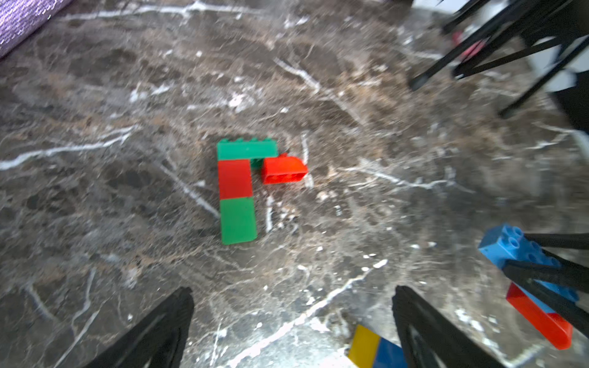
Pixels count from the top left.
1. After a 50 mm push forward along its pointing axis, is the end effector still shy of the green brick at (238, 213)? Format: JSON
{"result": true}
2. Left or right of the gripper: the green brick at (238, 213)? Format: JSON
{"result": "left"}
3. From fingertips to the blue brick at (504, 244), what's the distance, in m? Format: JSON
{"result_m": 0.206}
